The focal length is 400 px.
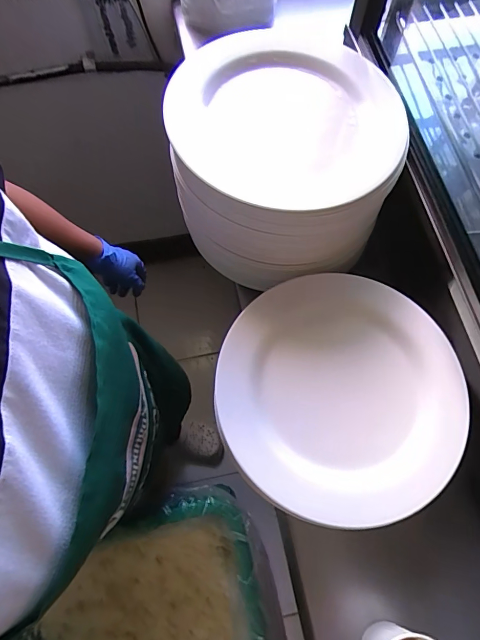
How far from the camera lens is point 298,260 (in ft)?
1.429

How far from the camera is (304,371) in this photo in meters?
0.421

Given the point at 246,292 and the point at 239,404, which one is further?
the point at 246,292

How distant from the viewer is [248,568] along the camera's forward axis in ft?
1.696

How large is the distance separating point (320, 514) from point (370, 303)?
21.6cm

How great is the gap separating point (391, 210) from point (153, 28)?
648mm

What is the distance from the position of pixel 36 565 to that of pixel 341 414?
0.934ft

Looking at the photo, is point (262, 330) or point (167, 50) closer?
point (262, 330)

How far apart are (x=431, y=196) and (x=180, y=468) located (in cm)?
109.9

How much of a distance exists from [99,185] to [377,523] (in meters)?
1.112

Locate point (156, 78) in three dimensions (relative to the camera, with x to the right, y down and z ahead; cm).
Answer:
(-17.7, -51.4, 85.2)

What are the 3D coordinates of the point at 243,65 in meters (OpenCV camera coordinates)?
(0.004, -0.276, 0.435)

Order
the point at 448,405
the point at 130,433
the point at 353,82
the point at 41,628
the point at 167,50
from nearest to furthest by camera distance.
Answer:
the point at 130,433
the point at 448,405
the point at 353,82
the point at 41,628
the point at 167,50

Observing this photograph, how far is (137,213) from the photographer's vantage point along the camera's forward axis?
3.971ft

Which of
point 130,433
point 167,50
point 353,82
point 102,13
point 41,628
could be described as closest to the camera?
point 130,433

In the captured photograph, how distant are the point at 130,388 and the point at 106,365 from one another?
65 mm

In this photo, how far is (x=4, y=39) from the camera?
729 mm

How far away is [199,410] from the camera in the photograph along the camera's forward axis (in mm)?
1421

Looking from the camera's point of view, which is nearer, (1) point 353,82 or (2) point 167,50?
(1) point 353,82

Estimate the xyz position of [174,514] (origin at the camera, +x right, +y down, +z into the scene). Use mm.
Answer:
(-89, 262, 539)

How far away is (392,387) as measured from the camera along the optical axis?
1.344ft

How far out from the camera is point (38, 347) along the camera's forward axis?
0.249m

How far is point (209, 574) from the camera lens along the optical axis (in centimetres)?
60.3
